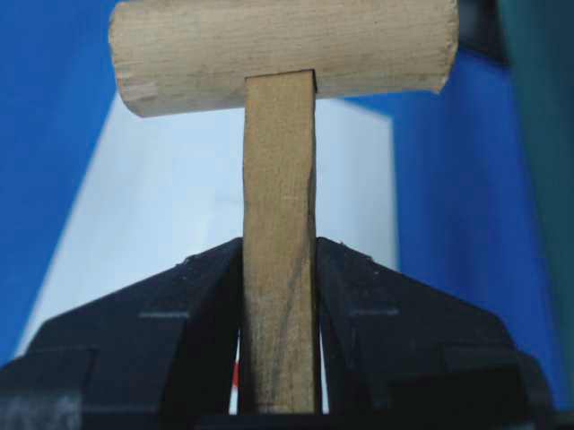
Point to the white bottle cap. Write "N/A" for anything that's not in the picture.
N/A
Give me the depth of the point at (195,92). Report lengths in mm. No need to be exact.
143 millimetres
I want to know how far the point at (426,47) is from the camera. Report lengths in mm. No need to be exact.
134 millimetres
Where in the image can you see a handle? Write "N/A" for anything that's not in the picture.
(280,225)
